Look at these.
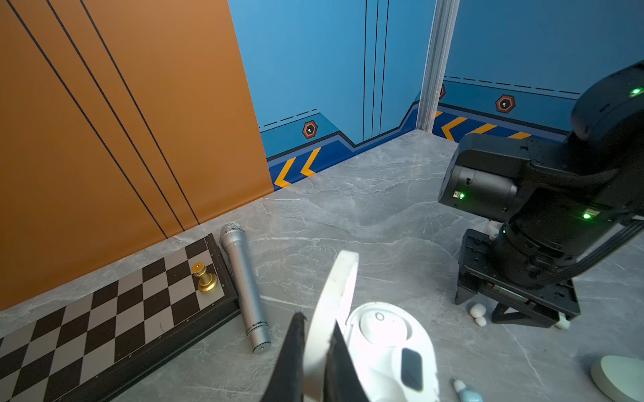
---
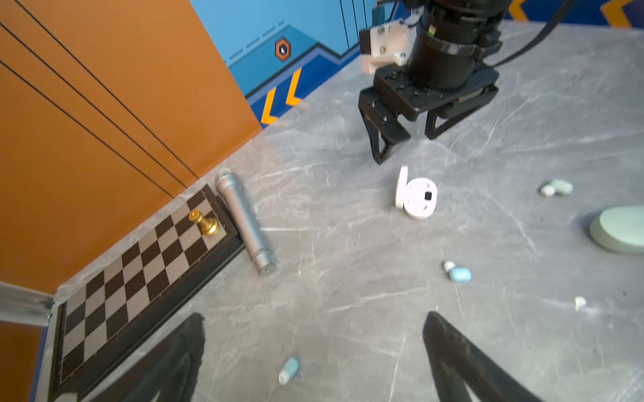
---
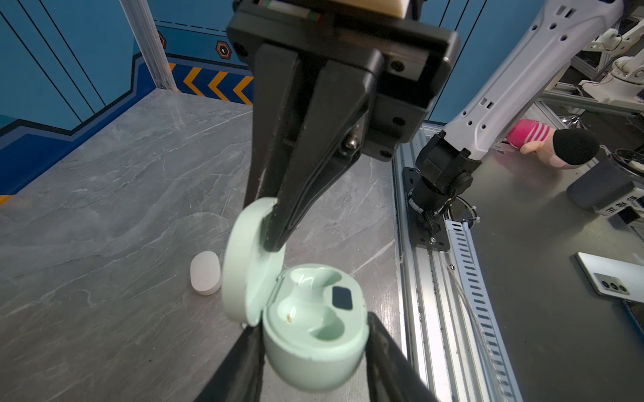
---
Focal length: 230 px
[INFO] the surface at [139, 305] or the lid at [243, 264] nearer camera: The lid at [243, 264].
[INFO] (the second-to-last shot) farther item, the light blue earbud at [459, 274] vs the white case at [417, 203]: The white case.
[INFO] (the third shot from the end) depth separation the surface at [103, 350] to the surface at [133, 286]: 70 mm.
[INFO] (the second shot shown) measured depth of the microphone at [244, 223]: 374 mm.
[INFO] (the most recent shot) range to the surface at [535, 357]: 321 mm.
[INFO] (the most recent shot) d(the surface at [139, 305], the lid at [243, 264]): 353 mm.
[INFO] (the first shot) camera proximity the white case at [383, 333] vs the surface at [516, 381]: The white case at [383, 333].
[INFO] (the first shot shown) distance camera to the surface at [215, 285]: 351 mm.
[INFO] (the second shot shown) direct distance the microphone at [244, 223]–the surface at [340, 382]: 244 mm.
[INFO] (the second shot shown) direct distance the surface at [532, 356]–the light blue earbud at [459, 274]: 83 mm.
